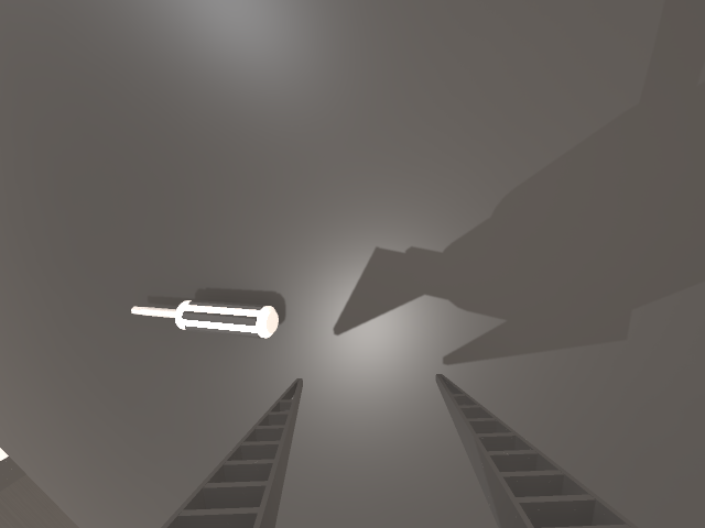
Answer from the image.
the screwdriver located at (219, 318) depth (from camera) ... 7.6 in
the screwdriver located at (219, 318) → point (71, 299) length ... 6.9 in
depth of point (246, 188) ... 7.6 in
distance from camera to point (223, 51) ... 7.0 in
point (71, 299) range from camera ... 10.5 in
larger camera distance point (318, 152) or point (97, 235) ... Point (97, 235)
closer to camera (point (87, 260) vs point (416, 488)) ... Point (416, 488)
